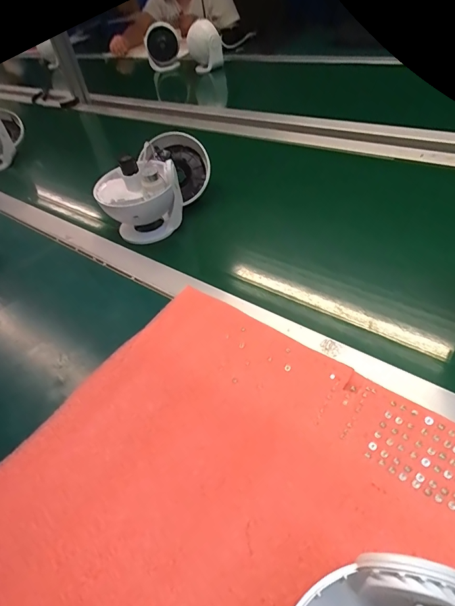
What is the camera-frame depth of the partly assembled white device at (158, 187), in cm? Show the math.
Opposite edges: (106, 215), (203, 146)
Physical size across the line of sight ≈ 18.7 cm
Size in the image = √((203 - 106)² + (215 - 146)²) = 119 px
Focal length ≈ 370 px
Distance from the camera = focal length × physical size / size in the image = 370 × 18.7 / 119 = 58.1 cm
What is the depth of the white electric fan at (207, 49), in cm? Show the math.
Opposite edges: (196, 20), (214, 68)
Physical size across the line of sight ≈ 16.4 cm
Size in the image = √((214 - 196)² + (68 - 20)²) = 51 px
Distance from the camera = focal length × physical size / size in the image = 370 × 16.4 / 51 = 119.0 cm
